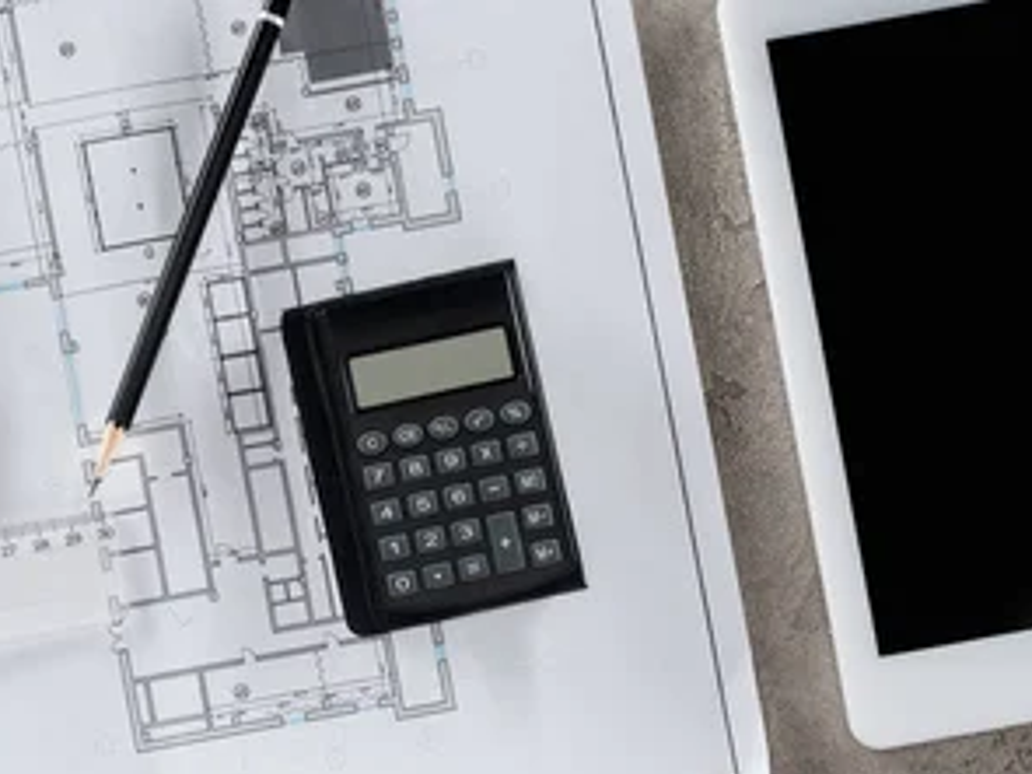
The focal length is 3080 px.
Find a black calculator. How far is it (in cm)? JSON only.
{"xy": [432, 450], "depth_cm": 89.6}
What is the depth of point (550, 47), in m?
0.91
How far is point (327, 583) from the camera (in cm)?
91.7
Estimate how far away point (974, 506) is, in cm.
89.1
